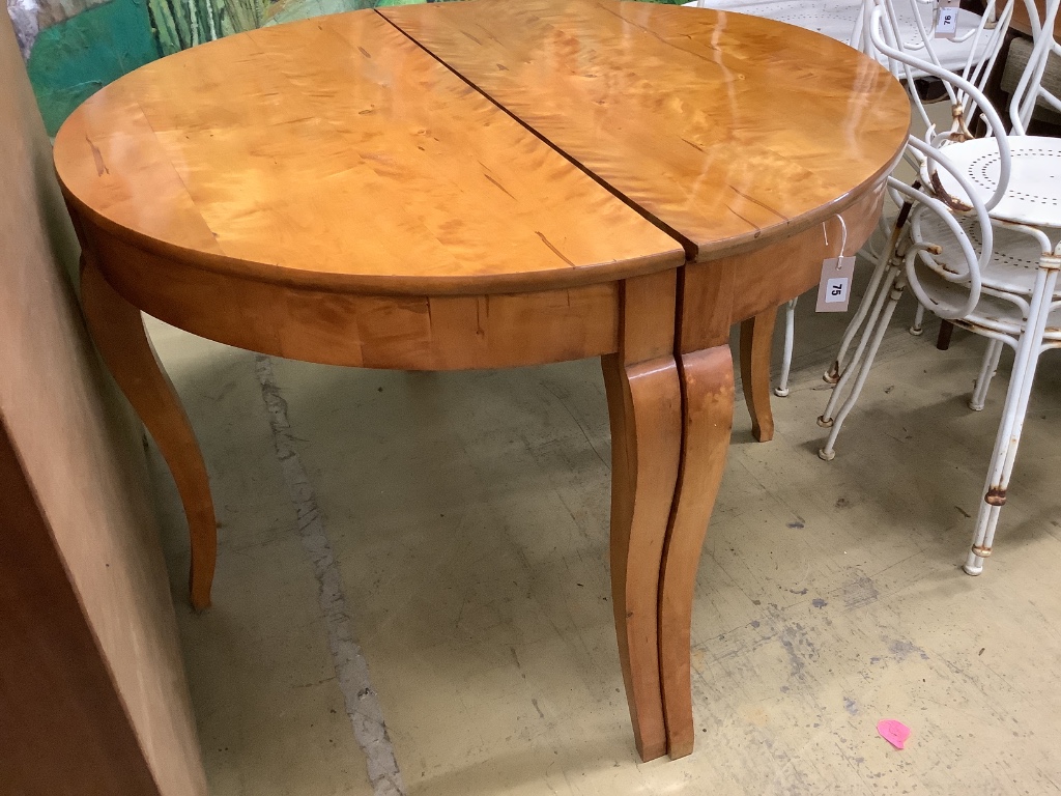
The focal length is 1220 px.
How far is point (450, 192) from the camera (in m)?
1.61
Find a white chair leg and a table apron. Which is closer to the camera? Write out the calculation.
White chair leg: pixel (860, 369), depth ≈ 255.5 cm
Table apron: pixel (363, 318), depth ≈ 149.1 cm
Compare the depths: 149.1 < 255.5
Answer: table apron
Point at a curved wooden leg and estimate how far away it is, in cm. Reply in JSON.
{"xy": [642, 527], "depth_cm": 169.1}
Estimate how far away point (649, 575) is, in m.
1.76
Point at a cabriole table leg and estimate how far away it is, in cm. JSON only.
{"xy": [691, 523], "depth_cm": 171.8}
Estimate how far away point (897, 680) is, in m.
2.04
